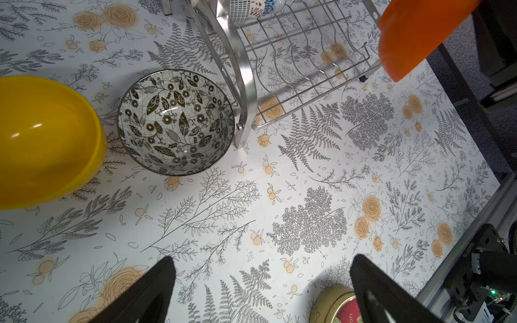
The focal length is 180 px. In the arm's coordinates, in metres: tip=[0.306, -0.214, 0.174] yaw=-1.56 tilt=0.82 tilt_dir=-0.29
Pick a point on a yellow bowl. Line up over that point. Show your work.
Yellow bowl: at (52, 137)
Where the gripper would land: (225, 238)
Error right in the picture: about -0.192 m
Error up in the picture: about 0.102 m
Picture right, in the arm's axes = (cos(yaw), sin(yaw)) = (cos(-1.56), sin(-1.56)) = (0.011, -1.000)
Picture up, in the arm's axes = (-sin(yaw), cos(yaw)) = (1.000, 0.011)
Move = error right * picture right + error up * picture up = -0.192 * (0.011, -1.000) + 0.102 * (1.000, 0.011) = (0.100, 0.193) m
New position = tip + move = (0.306, -0.214) + (0.100, 0.193) = (0.406, -0.021) m
Length of the move = sqrt(0.100^2 + 0.193^2) = 0.217 m
Already lined up (within 0.02 m)? 0.217 >= 0.02, so no
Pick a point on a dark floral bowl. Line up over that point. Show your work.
Dark floral bowl: at (175, 121)
Where the gripper would land: (225, 238)
Error right in the picture: about -0.076 m
Error up in the picture: about 0.139 m
Picture right, in the arm's axes = (cos(yaw), sin(yaw)) = (cos(-1.56), sin(-1.56)) = (0.011, -1.000)
Picture up, in the arm's axes = (-sin(yaw), cos(yaw)) = (1.000, 0.011)
Move = error right * picture right + error up * picture up = -0.076 * (0.011, -1.000) + 0.139 * (1.000, 0.011) = (0.138, 0.078) m
New position = tip + move = (0.306, -0.214) + (0.138, 0.078) = (0.444, -0.136) m
Length of the move = sqrt(0.138^2 + 0.078^2) = 0.159 m
Already lined up (within 0.02 m)? 0.159 >= 0.02, so no
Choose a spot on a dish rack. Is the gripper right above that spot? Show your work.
Dish rack: at (309, 70)
Where the gripper would land: (225, 238)
Error right in the picture: about 0.147 m
Error up in the picture: about 0.281 m
Picture right, in the arm's axes = (cos(yaw), sin(yaw)) = (cos(-1.56), sin(-1.56)) = (0.011, -1.000)
Picture up, in the arm's axes = (-sin(yaw), cos(yaw)) = (1.000, 0.011)
Move = error right * picture right + error up * picture up = 0.147 * (0.011, -1.000) + 0.281 * (1.000, 0.011) = (0.283, -0.144) m
New position = tip + move = (0.306, -0.214) + (0.283, -0.144) = (0.589, -0.358) m
Length of the move = sqrt(0.283^2 + (-0.144)^2) = 0.318 m
Lined up (within 0.02 m)? 0.318 >= 0.02, so no
